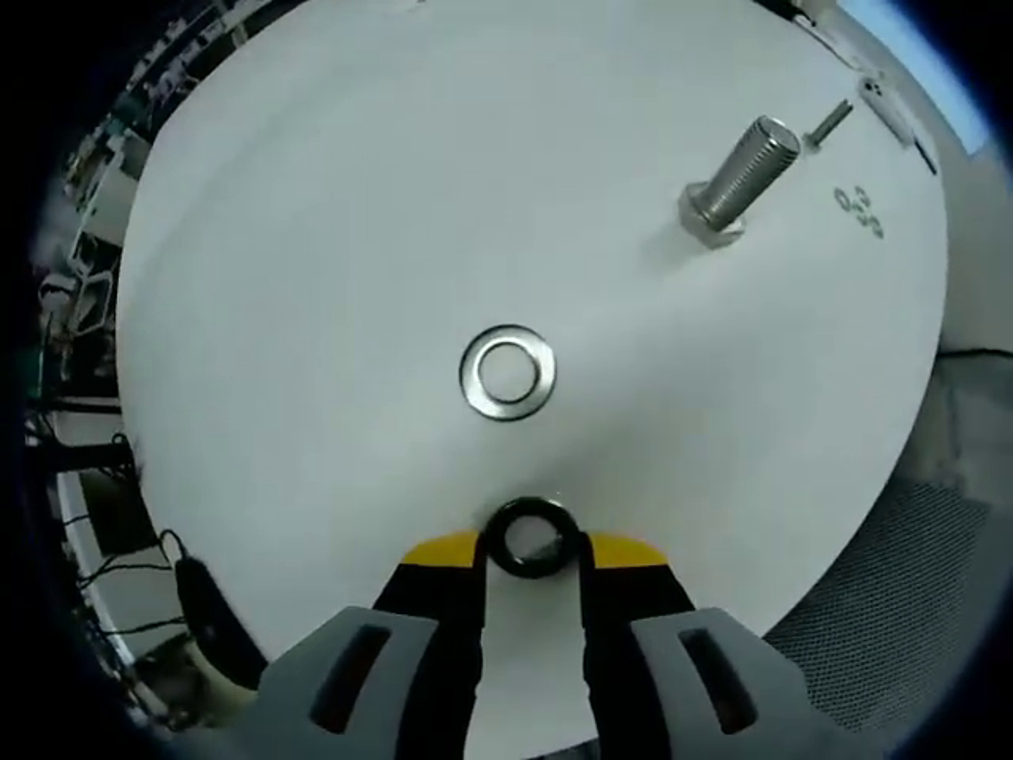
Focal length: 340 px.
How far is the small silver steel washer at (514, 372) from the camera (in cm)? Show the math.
Real size: about 3.7 cm
Endpoints: (459, 372), (556, 372)
Size in the image = 556 - 459 = 97 px
Distance = focal length * real size / size in the image = 340 * 3.7 / 97 = 13.0 cm
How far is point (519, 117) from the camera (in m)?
0.137
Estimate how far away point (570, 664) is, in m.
0.120
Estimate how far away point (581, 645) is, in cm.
12.1
